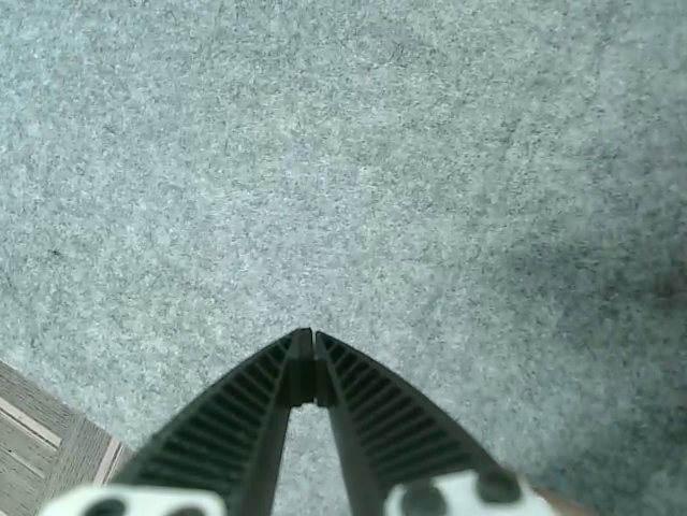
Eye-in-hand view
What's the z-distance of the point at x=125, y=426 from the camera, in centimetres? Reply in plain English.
The point at x=125, y=426 appears at a camera distance of 27.5 centimetres.
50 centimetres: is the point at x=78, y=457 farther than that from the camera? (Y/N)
Y
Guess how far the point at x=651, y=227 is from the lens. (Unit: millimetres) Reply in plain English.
In camera coordinates, the point at x=651, y=227 has a depth of 213 millimetres.
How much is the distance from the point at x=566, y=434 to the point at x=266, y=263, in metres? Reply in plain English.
The actual distance between the point at x=566, y=434 and the point at x=266, y=263 is close to 0.165 metres.
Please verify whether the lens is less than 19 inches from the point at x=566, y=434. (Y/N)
Y
